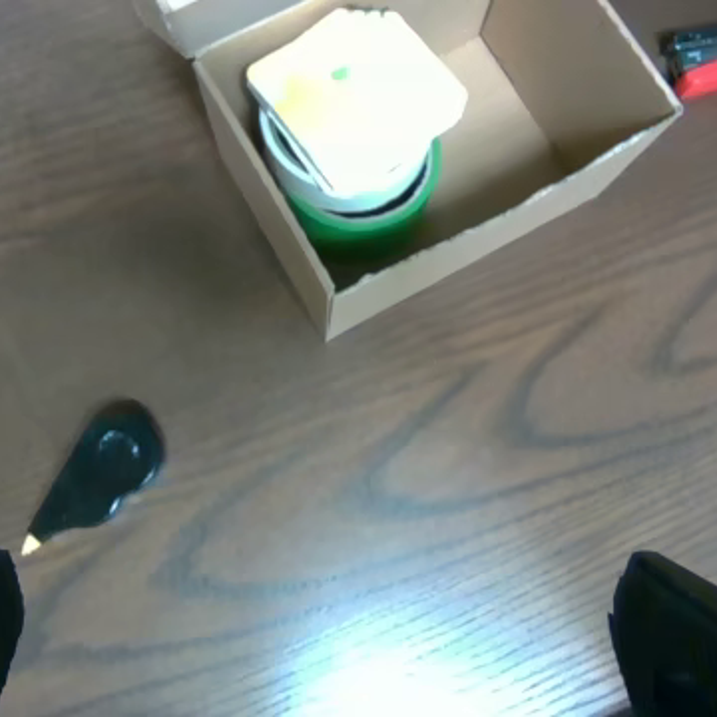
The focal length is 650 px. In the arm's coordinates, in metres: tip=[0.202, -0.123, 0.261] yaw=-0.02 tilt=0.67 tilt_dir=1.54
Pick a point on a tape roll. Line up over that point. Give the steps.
Tape roll: pixel (295, 180)
Spot straight below the gripper: (301, 522)
Gap right in the picture ≈ -0.005 m
Gap up in the picture ≈ 0.164 m
Picture right, in the arm's axes = (cos(yaw), sin(yaw)) = (cos(-0.02), sin(-0.02)) = (1.000, -0.020)
Picture up, in the arm's axes = (-sin(yaw), cos(yaw)) = (0.020, 1.000)
Move = gap right × picture right + gap up × picture up = -0.005 × (1.000, -0.020) + 0.164 × (0.020, 1.000) = (-0.002, 0.164) m
Goal = tip + move = (0.202, -0.123) + (-0.002, 0.164) = (0.200, 0.041) m
Distance to move = √((-0.002)² + 0.164²) = 0.164 m
Lined up before the move (within 0.02 m)? 0.164 ≥ 0.02, so no
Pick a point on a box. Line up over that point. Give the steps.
Box: pixel (570, 108)
Spot straight below the gripper: (301, 522)
Gap right in the picture ≈ 0.150 m
Gap up in the picture ≈ 0.233 m
Picture right, in the arm's axes = (cos(yaw), sin(yaw)) = (cos(-0.02), sin(-0.02)) = (1.000, -0.020)
Picture up, in the arm's axes = (-sin(yaw), cos(yaw)) = (0.020, 1.000)
Move = gap right × picture right + gap up × picture up = 0.150 × (1.000, -0.020) + 0.233 × (0.020, 1.000) = (0.155, 0.230) m
Goal = tip + move = (0.202, -0.123) + (0.155, 0.230) = (0.357, 0.107) m
Distance to move = √(0.155² + 0.230²) = 0.277 m
Lined up before the move (within 0.02 m)? 0.277 ≥ 0.02, so no
